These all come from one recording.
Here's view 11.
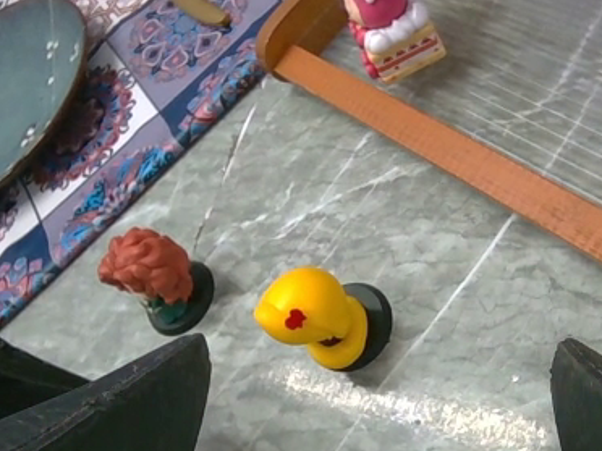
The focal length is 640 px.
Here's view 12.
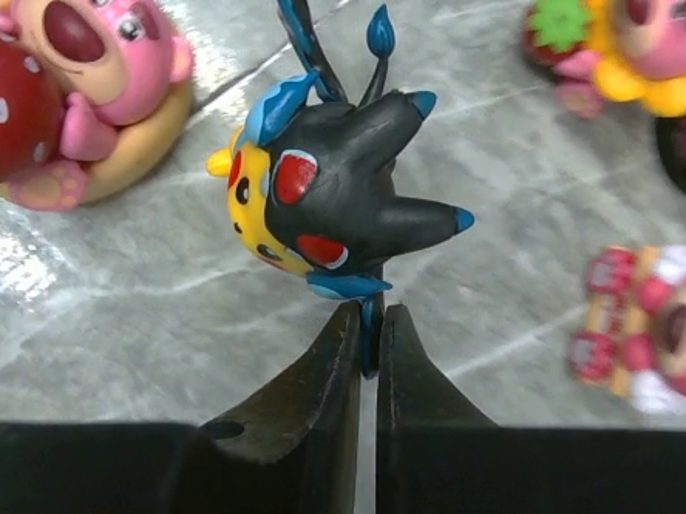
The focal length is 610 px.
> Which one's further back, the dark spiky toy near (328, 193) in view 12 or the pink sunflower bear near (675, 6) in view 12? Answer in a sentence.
That's the pink sunflower bear.
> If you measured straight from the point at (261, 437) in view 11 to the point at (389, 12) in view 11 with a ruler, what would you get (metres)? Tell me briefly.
Somewhere around 0.221m.
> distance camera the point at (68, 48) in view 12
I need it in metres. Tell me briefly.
About 0.132m from the camera.
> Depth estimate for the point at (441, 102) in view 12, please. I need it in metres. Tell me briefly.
Roughly 0.189m from the viewpoint.
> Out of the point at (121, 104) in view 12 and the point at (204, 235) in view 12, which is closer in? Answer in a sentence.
The point at (121, 104) in view 12 is closest.
